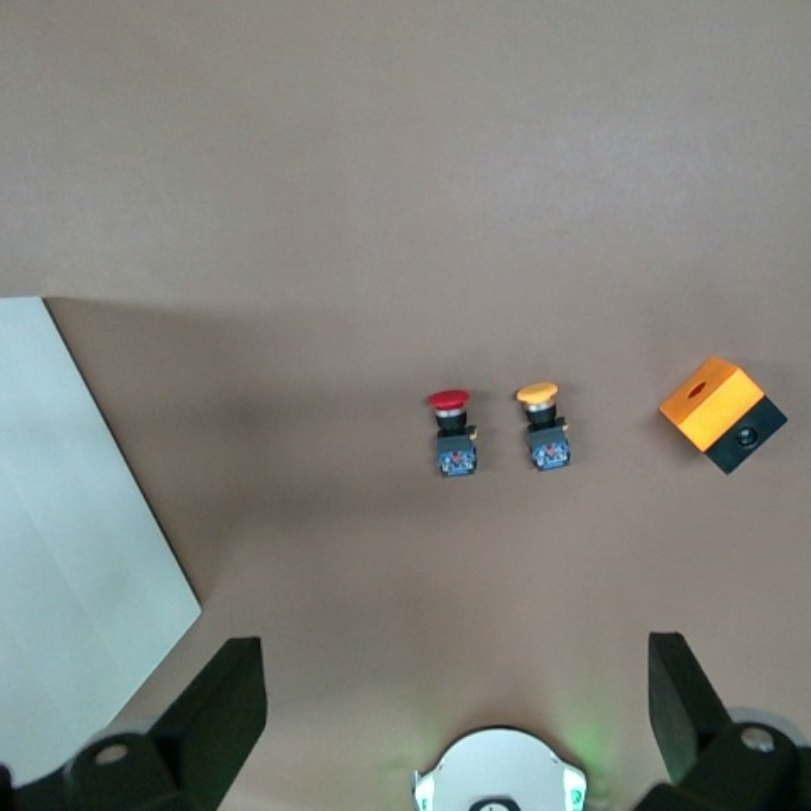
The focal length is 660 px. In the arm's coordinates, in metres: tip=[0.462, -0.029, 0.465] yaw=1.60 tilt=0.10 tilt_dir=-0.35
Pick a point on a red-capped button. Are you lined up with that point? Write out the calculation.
Red-capped button: pixel (445, 401)
Spot straight below the gripper: (500, 367)
Gap right in the picture ≈ -0.051 m
Gap up in the picture ≈ -0.027 m
Picture right, in the arm's axes = (cos(yaw), sin(yaw)) = (cos(1.60), sin(1.60)) = (-0.029, 1.000)
Picture up, in the arm's axes = (-sin(yaw), cos(yaw)) = (-1.000, -0.029)
Move = gap right × picture right + gap up × picture up = -0.051 × (-0.029, 1.000) + (-0.027) × (-1.000, -0.029) = (0.028, -0.050) m
New position = tip + move = (0.462, -0.029) + (0.028, -0.050) = (0.490, -0.079) m
Length of the move = √(0.028² + (-0.050)²) = 0.057 m
Lined up (within 0.02 m)? 0.057 ≥ 0.02, so no
